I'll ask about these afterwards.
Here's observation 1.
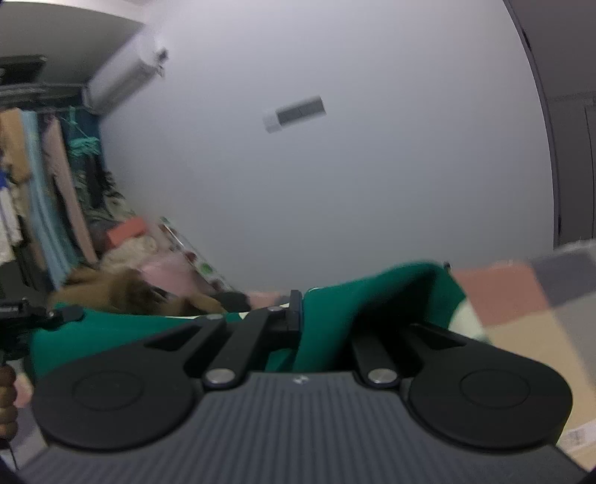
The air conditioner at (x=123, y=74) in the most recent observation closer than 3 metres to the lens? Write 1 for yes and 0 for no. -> 1
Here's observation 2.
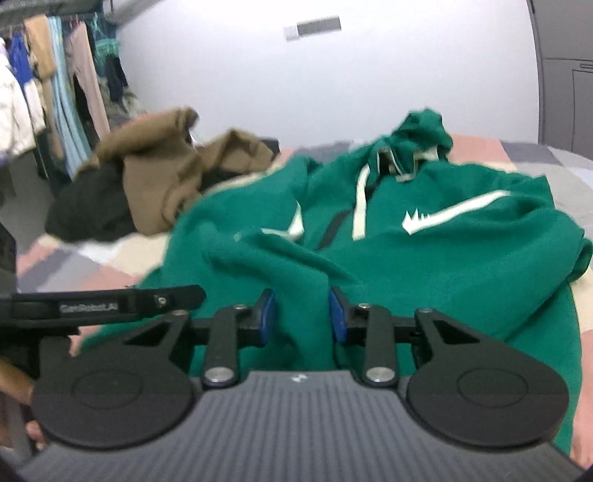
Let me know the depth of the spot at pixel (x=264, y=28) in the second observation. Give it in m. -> 1.37
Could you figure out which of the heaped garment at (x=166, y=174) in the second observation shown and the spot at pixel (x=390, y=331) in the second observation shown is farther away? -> heaped garment at (x=166, y=174) in the second observation shown
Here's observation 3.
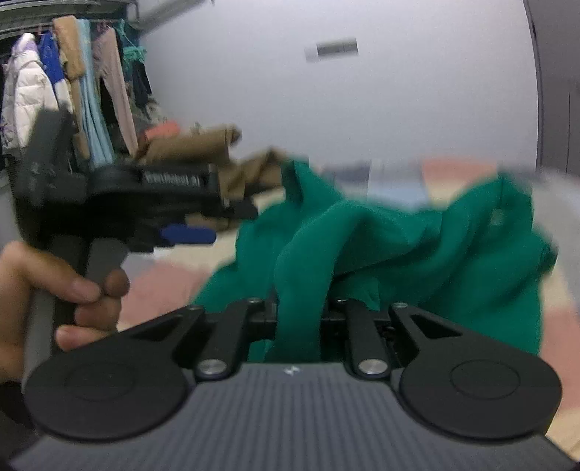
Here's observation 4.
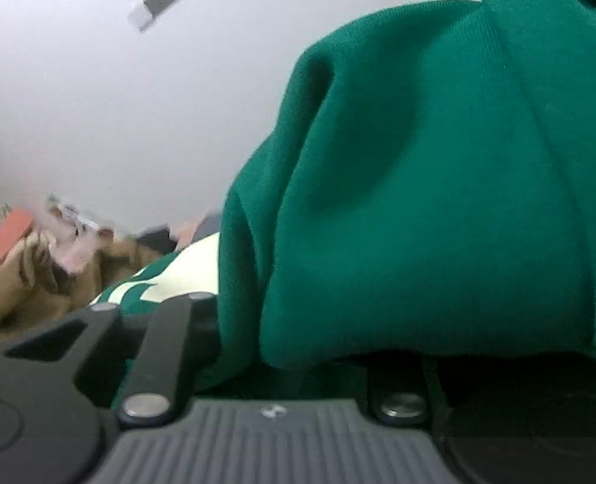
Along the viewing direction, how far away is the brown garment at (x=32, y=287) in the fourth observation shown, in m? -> 0.66
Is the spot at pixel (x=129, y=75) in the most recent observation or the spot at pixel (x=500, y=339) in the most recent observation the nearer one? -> spot at pixel (x=500, y=339) in the most recent observation
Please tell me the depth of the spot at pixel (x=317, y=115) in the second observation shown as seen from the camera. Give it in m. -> 1.62
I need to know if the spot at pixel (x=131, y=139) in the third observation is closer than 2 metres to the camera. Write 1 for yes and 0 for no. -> 1
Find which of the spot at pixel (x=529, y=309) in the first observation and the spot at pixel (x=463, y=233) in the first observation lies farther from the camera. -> spot at pixel (x=463, y=233) in the first observation
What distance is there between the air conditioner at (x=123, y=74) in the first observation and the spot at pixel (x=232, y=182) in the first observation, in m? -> 1.14
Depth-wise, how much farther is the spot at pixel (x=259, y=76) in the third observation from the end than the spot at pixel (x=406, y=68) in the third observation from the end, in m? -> 0.21
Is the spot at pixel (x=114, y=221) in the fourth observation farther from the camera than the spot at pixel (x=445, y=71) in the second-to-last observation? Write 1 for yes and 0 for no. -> 1
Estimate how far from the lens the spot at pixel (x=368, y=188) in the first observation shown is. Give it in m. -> 1.45
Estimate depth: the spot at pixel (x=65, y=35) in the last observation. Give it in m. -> 1.47
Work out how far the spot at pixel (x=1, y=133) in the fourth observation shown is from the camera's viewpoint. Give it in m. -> 1.70
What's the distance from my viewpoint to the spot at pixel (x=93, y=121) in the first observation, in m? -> 1.70
